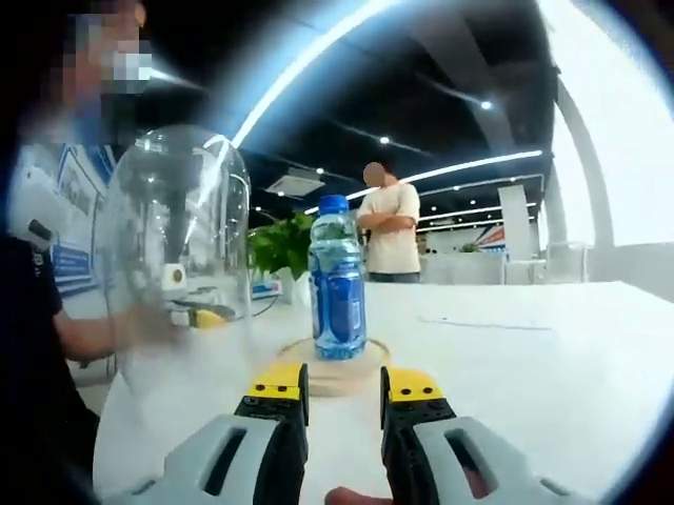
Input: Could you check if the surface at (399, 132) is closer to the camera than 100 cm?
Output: Nope
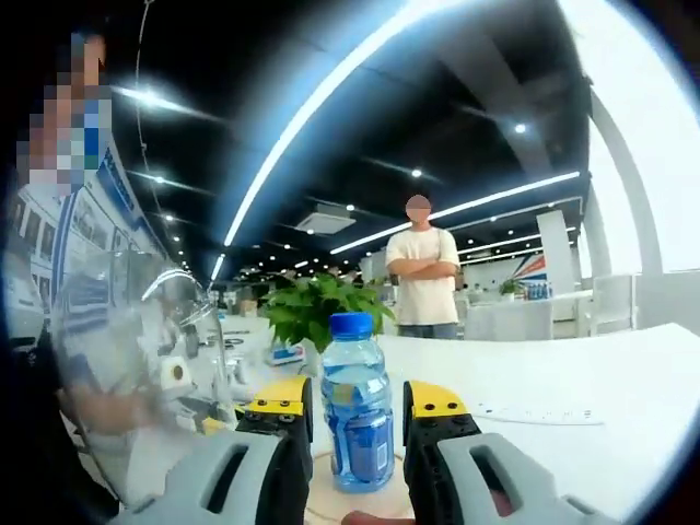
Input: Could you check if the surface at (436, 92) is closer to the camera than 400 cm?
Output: Yep
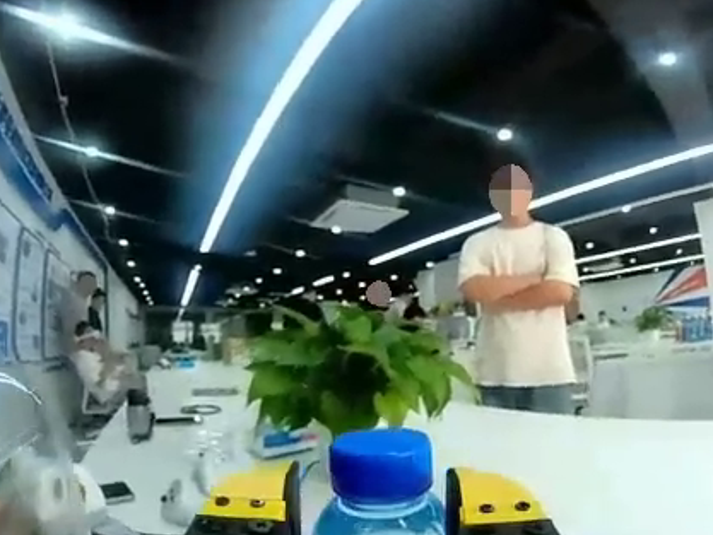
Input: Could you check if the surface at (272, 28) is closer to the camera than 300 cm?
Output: Yep
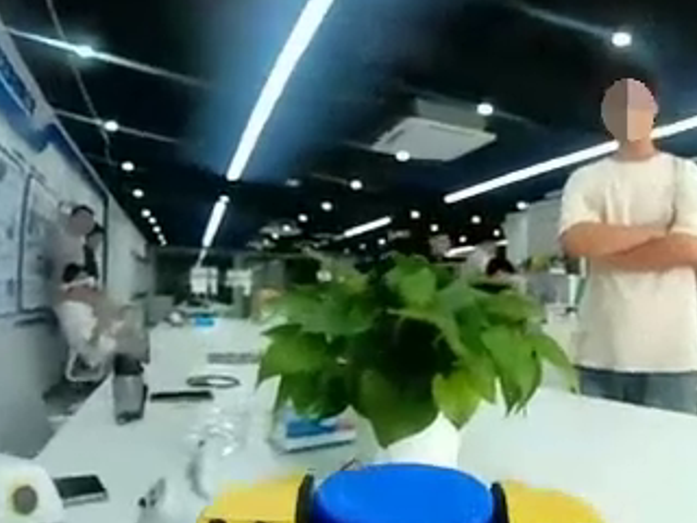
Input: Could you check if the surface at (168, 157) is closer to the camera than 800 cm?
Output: Yep
